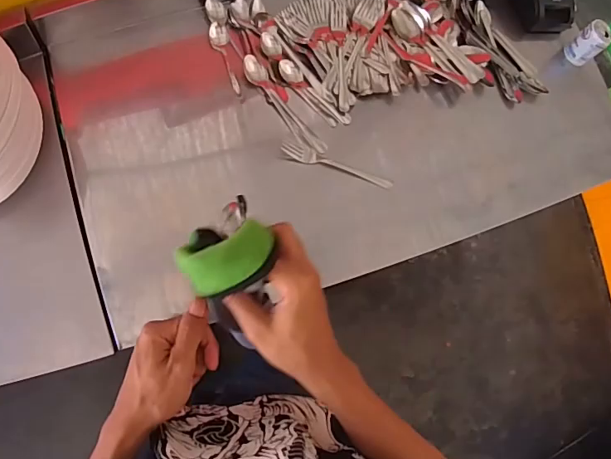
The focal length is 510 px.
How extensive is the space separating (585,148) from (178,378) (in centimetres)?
84.6

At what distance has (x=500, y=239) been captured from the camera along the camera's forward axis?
1663 millimetres

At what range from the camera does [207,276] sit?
0.37 metres

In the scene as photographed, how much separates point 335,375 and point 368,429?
55mm

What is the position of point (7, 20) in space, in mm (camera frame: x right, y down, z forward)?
(-409, -299, 580)

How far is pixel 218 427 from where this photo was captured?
0.44 m

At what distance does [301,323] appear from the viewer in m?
0.39

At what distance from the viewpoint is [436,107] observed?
0.82m

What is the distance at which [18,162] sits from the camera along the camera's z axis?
0.57 metres

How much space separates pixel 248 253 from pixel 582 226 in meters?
1.79

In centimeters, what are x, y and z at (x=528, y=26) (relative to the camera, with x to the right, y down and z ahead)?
(44.0, -38.1, 85.5)

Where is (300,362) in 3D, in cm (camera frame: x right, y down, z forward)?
(-0.3, 10.6, 39.8)

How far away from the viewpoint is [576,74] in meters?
0.86

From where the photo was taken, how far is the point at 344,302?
154.0cm

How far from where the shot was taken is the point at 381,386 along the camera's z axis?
149.2 cm
